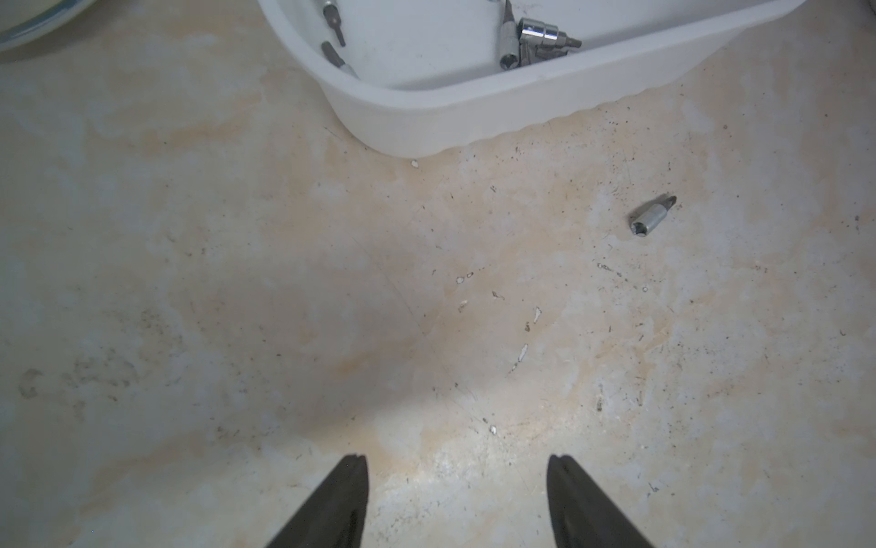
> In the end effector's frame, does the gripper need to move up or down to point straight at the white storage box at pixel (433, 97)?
up
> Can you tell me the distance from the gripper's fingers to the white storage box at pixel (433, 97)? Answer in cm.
10.8 centimeters
